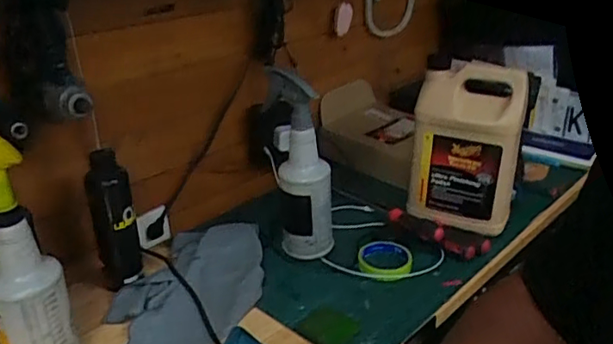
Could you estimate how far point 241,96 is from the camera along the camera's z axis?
3.307 feet

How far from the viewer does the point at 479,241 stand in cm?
91.0

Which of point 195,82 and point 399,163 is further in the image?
point 399,163

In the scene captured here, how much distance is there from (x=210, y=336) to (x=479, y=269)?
0.434m

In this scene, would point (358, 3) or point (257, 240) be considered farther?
point (358, 3)

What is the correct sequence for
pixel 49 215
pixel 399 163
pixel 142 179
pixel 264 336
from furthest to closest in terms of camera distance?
pixel 399 163 > pixel 142 179 > pixel 49 215 > pixel 264 336

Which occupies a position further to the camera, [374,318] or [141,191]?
[141,191]

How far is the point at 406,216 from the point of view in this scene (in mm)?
972

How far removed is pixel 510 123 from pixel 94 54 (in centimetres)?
66.5

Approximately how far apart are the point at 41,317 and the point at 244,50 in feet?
1.876

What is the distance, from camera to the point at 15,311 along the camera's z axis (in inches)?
23.91

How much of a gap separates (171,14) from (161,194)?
12.32 inches

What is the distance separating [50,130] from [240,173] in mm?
404

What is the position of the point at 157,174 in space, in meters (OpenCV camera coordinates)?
(-0.259, 0.004, 0.971)

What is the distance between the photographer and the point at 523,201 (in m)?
1.136

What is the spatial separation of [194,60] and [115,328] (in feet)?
1.422

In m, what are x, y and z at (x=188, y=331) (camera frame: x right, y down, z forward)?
(-0.158, 0.213, 0.745)

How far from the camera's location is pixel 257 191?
1108 mm

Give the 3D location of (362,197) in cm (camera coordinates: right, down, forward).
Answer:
(10.7, 4.9, 107.4)

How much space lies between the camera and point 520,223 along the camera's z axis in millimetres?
1145

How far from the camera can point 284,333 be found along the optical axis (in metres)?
0.760

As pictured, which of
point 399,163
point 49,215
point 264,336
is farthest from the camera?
point 399,163

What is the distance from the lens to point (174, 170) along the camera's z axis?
100.1 cm
